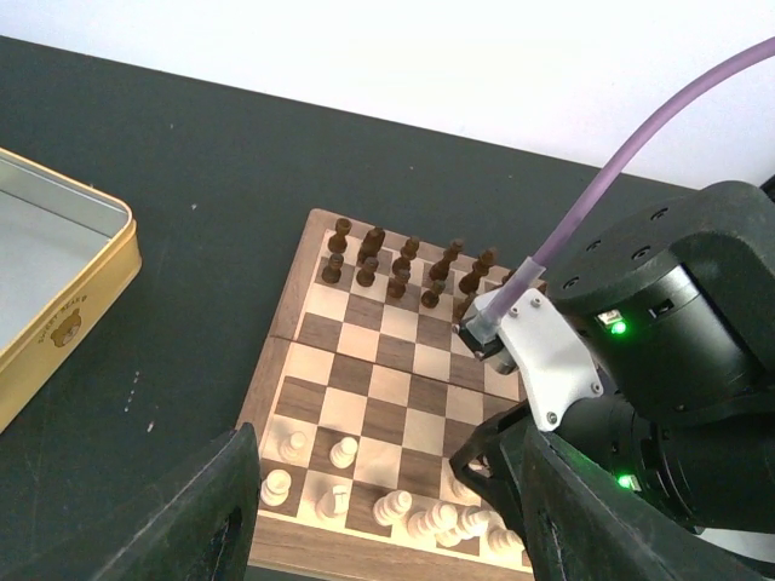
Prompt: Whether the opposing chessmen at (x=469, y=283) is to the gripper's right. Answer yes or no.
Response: yes

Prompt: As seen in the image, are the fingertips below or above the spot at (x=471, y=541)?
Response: above

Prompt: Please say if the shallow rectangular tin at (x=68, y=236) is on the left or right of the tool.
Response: left

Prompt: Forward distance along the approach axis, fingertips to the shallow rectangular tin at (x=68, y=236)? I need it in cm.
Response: about 27.2 centimetres

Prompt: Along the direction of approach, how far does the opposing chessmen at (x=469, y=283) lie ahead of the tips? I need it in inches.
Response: about 12.5 inches

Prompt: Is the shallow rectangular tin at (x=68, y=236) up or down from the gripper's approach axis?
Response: down

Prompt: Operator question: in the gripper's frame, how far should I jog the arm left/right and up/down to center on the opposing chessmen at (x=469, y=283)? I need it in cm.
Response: right by 6.6 centimetres; down by 10.5 centimetres

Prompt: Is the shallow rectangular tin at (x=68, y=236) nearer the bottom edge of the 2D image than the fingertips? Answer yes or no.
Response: no

